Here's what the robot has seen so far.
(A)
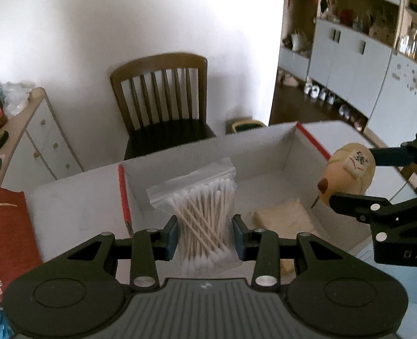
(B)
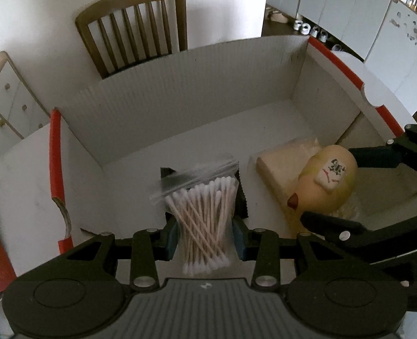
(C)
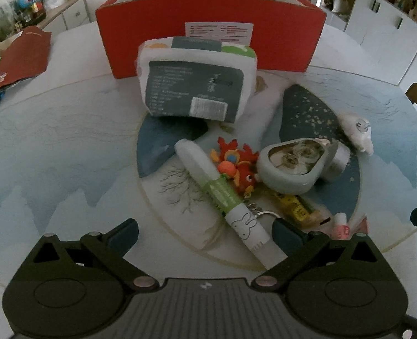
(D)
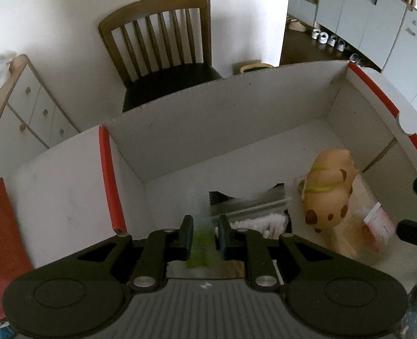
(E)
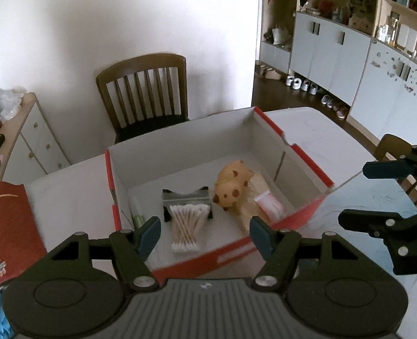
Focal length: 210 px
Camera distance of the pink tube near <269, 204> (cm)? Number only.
28.7
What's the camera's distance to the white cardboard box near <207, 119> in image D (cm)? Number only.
18.8
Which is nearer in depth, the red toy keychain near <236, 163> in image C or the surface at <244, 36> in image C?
red toy keychain near <236, 163> in image C
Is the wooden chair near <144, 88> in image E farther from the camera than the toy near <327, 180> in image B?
Yes
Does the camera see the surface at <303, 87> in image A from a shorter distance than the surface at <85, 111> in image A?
No
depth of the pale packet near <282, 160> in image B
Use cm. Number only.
20.2
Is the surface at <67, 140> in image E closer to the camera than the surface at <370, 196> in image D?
No
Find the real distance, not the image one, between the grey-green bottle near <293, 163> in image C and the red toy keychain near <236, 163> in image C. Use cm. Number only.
4.7
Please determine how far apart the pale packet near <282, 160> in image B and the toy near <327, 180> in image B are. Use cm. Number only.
7.0
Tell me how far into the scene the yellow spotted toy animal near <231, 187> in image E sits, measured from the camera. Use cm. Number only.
29.8
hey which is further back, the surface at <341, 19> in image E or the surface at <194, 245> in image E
surface at <341, 19> in image E
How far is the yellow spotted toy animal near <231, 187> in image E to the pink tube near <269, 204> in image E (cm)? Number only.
6.0
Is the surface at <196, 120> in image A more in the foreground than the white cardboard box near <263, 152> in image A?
No
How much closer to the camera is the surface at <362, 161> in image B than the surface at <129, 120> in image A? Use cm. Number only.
82.8
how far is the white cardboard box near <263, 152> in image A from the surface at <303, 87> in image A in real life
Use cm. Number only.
246.2
